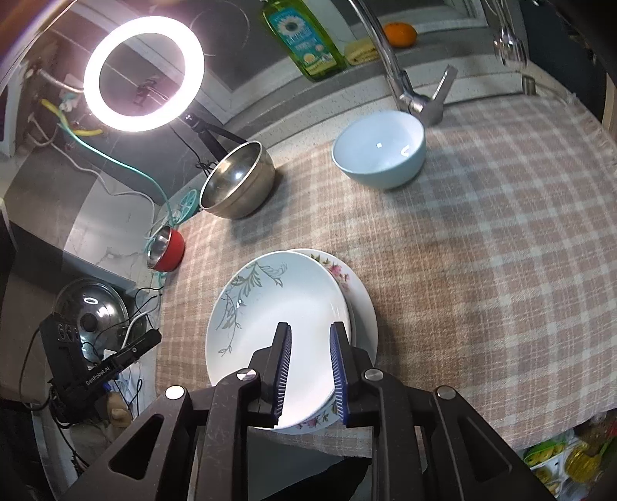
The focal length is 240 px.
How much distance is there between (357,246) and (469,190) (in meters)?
0.147

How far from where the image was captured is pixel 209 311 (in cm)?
36.4

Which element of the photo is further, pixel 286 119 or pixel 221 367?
pixel 286 119

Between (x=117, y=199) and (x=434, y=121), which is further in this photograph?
(x=117, y=199)

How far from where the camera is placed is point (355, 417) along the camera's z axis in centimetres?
6.5

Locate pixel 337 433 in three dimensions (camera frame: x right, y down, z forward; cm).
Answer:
(2.8, 16.8, 19.7)

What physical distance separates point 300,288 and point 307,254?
0.040 m

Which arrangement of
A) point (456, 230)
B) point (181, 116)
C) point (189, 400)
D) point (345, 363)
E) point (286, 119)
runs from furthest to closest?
point (286, 119) → point (181, 116) → point (456, 230) → point (345, 363) → point (189, 400)

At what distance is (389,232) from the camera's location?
246mm

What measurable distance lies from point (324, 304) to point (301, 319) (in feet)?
0.108

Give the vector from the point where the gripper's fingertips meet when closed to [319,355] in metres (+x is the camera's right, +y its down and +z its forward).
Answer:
(0.009, 0.049, 0.092)

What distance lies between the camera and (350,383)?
0.236ft

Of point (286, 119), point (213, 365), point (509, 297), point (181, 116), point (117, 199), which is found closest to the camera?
point (509, 297)

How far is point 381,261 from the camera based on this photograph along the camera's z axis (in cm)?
24.2

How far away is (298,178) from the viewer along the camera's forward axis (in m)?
0.359

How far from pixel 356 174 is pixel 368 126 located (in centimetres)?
9.2

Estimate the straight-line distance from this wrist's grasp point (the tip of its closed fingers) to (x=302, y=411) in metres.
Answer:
0.106

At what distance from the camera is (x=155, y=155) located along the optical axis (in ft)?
1.680

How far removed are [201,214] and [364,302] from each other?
0.451m

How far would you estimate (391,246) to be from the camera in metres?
0.241

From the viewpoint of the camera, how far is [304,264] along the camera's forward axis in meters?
0.233

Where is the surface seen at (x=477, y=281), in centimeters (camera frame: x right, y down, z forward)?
(15.6, 1.3, 18.2)

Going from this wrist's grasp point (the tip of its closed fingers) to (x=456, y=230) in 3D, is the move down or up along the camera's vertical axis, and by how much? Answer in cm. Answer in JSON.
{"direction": "up", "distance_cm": 7.5}

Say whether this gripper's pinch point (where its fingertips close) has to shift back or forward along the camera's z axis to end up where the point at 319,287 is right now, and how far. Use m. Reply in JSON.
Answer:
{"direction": "forward", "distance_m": 0.103}

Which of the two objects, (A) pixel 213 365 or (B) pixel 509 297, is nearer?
(B) pixel 509 297

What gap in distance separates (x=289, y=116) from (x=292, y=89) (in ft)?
0.241

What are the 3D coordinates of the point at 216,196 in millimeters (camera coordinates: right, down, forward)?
(-171, -131, 399)
